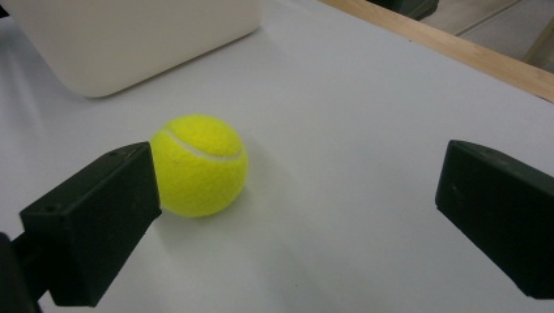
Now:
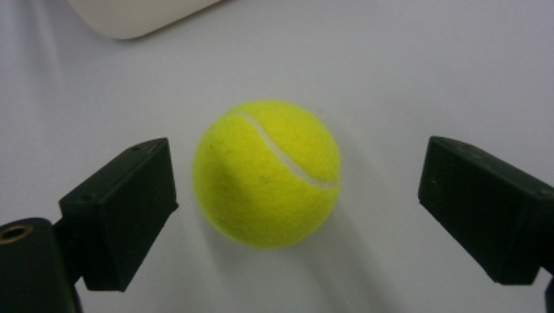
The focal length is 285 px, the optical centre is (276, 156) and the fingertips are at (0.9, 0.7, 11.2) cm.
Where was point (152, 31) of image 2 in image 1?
[119, 91]
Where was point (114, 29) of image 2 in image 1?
[87, 89]
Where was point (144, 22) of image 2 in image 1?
[113, 83]
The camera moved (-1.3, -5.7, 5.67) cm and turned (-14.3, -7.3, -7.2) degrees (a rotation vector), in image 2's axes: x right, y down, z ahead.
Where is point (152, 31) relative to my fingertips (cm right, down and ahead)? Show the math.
Match in image 1: (119, 91)
Lens distortion: small
With the camera's turn undone = (119, 91) rotated by (14.3, 7.3, 7.2) degrees = (165, -2)
Disparity in y = -2 - 31 = -33 px
Pixels from centre = -2 - 156 = -158 px
Depth = (focal length * move down - pixels from centre * move ahead) / disparity = (285 * (-5.7) - (-158) * 5.67) / (-33) = (-1624.5 - (-895.86)) / (-33) = -728.64 / (-33) = 22.1 cm
Right of the camera = (x - centre x) * depth / focal length = (152 - 276) * 22.1 / 285 = -9.6 cm
Down from the camera = (y - centre y) * depth / focal length = (31 - 156) * 22.1 / 285 = -9.7 cm
From the fingertips = (right, down, depth) - fingertips = (-9.6, -9.7, 22.1) - (0.9, 0.7, 11.2) = (-10.5, -10.4, 10.9) cm
Would the fingertips close on that exact spot? no
